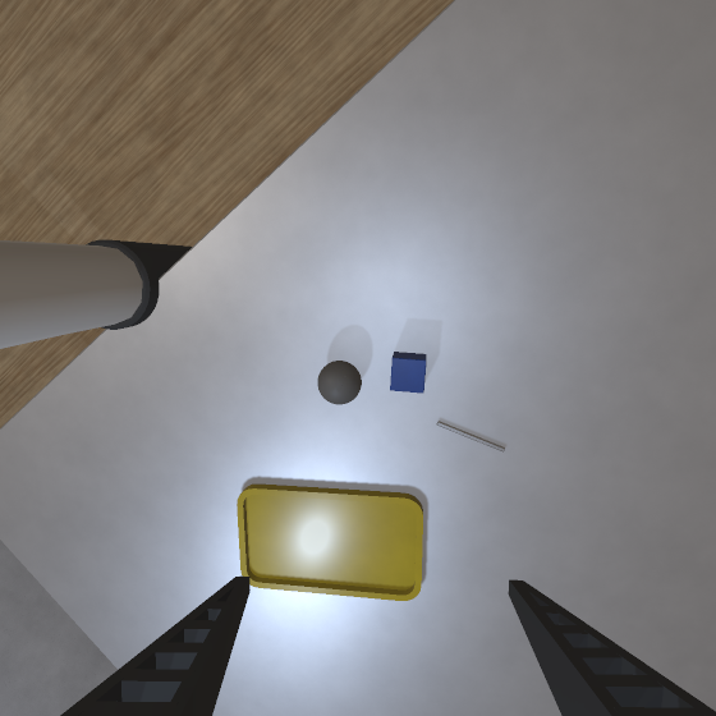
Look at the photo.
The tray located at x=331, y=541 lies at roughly 505 millimetres from the camera.
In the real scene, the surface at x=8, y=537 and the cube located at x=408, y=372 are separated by 536 millimetres, point to point.
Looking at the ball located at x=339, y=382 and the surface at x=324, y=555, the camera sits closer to the ball located at x=339, y=382.
